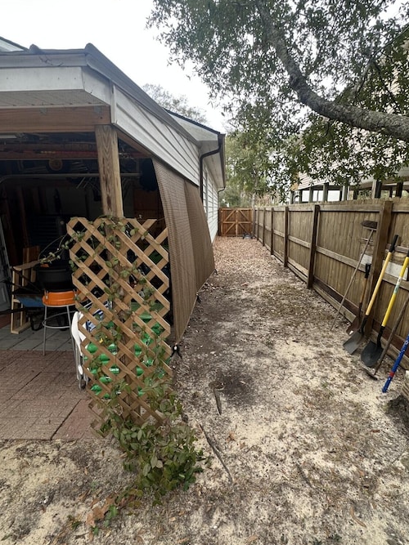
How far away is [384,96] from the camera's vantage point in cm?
518

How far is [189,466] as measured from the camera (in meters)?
1.99

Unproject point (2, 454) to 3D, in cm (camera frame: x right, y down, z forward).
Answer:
(-156, 142, 224)

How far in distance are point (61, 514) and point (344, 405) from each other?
8.23ft

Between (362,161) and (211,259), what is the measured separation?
4.29m

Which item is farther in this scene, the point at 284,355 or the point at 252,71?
the point at 252,71

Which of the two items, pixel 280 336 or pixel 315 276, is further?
pixel 315 276

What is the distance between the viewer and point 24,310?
4.20m

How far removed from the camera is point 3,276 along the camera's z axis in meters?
5.16

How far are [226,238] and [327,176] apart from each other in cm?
1226

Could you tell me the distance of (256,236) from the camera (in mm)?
18090

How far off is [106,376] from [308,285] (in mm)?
5820

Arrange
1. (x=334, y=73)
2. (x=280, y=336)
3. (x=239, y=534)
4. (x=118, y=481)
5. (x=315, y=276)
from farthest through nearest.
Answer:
(x=315, y=276)
(x=334, y=73)
(x=280, y=336)
(x=118, y=481)
(x=239, y=534)

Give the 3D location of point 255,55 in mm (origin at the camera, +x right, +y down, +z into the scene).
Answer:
(1016, -4254, 5593)

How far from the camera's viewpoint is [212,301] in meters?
6.03

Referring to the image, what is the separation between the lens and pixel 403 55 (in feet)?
15.3

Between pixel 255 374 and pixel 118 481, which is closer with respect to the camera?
pixel 118 481

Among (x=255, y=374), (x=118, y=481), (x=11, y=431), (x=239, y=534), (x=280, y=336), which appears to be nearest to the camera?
(x=239, y=534)

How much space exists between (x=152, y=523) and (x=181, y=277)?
2.63m

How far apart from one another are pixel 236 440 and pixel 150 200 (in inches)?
196

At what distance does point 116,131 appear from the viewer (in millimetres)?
2327

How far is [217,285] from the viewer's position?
727cm

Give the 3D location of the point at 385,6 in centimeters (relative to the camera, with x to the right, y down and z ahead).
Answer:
(296, -432, 457)
